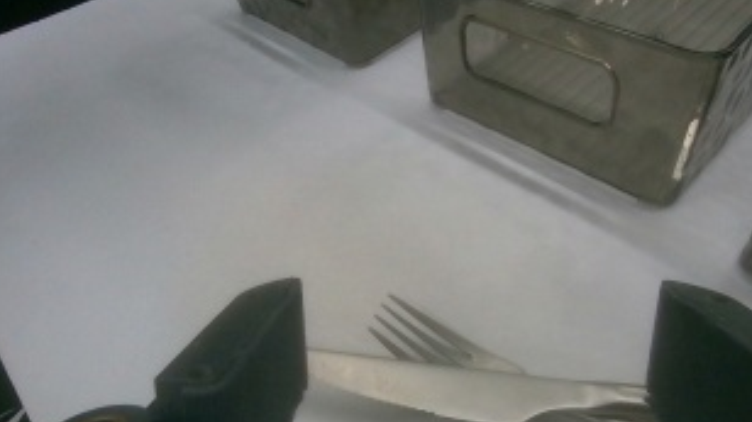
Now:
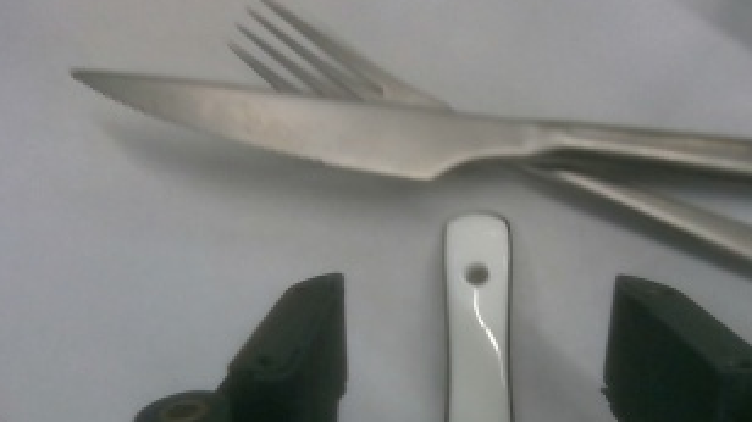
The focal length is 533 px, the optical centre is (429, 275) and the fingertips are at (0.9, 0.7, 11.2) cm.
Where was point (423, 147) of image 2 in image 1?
[509, 402]
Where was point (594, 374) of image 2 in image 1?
out of view
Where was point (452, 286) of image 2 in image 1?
out of view
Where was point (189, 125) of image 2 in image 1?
[334, 385]
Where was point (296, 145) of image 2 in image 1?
[415, 401]
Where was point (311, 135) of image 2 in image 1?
[426, 393]
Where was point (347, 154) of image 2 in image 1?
[453, 408]
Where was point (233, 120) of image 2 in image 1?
[367, 381]
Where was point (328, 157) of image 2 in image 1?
[438, 410]
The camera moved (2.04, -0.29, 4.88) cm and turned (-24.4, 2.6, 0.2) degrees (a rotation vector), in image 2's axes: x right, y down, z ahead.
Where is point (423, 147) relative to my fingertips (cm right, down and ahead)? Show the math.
Match in image 1: (509, 402)
Lens distortion: small
With the camera's turn undone = (509, 402) rotated by (24.4, -2.6, -0.2) degrees = (484, 171)
Shift in x = 484 - 423 = 61 px
Pixels from centre = 484 - 429 = 55 px
Depth = (focal length × move right - pixels from centre × move ahead) / shift = (533 × 2.04 - 55 × 4.88) / 61 = (1087.32 - 268.4) / 61 = 818.92 / 61 = 13.4 cm
Right of the camera = (x - centre x) × depth / focal length = (423 - 429) × 13.4 / 533 = -0.2 cm
Down from the camera = (y - centre y) × depth / focal length = (147 - 275) × 13.4 / 533 = -3.2 cm
From the fingertips = (right, down, depth) - fingertips = (-0.2, -3.2, 13.4) - (0.9, 0.7, 11.2) = (-1.1, -3.9, 2.2) cm
Is that point where the fingertips would close? no
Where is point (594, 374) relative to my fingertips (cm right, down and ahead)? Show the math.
Match in image 1: out of view, so can't triangulate
Depth by eye ≈ 13.3 cm
Right of the camera = (x - centre x) × depth / focal length = (594 - 429) × 13.3 / 533 = 4.1 cm
Down from the camera = (y - centre y) × depth / focal length = (374 - 275) × 13.3 / 533 = 2.5 cm
From the fingertips = (right, down, depth) - fingertips = (4.1, 2.5, 13.3) - (0.9, 0.7, 11.2) = (3.2, 1.8, 2.1) cm
Is that point where the fingertips would close? no
